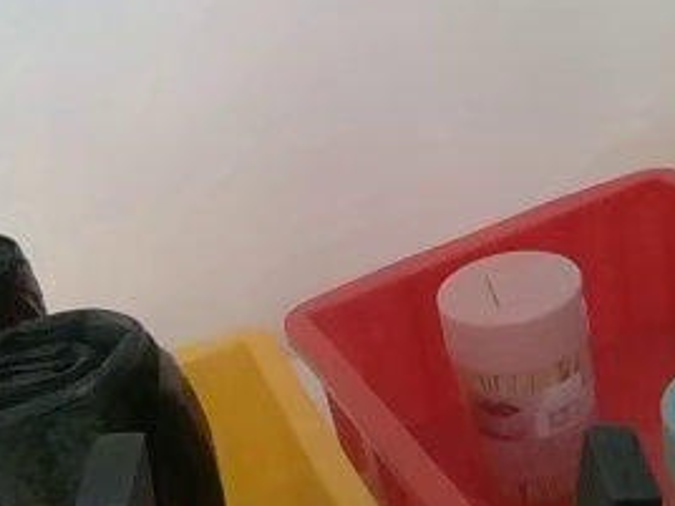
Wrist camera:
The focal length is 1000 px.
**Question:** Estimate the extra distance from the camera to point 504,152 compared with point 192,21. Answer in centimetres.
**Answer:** 8.9

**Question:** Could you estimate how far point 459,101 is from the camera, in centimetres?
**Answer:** 50.9

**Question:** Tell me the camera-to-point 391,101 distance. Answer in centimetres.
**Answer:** 49.3

